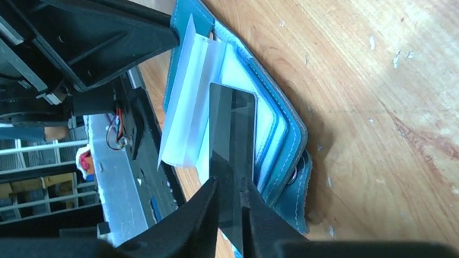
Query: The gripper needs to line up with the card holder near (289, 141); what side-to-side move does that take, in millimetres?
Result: Right 24 millimetres
